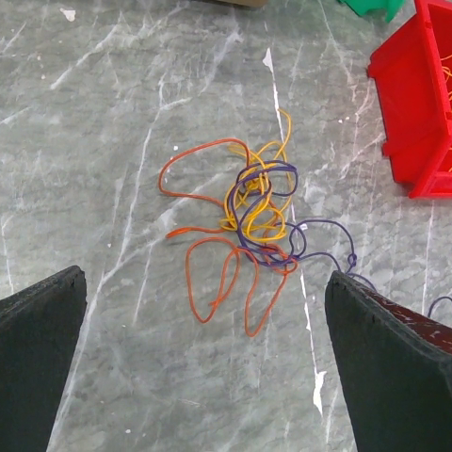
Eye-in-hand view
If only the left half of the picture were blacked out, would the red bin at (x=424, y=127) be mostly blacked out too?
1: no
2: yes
1
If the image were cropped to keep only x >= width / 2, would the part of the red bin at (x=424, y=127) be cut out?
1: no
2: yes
1
